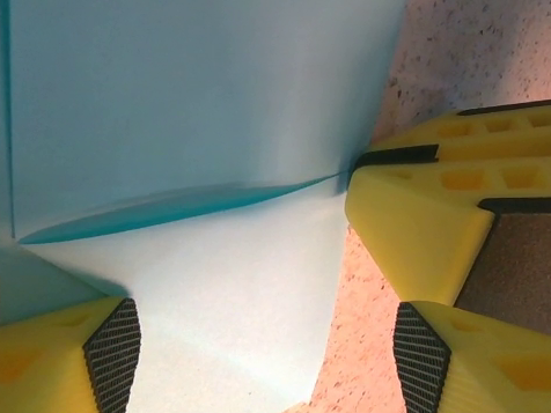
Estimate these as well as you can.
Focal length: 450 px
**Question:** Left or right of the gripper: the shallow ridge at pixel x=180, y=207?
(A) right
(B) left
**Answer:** B

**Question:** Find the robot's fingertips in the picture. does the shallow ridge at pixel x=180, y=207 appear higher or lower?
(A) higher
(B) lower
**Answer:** A

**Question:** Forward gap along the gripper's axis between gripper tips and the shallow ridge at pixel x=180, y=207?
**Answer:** 1.2 cm

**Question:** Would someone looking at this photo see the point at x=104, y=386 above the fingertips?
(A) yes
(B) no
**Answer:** B

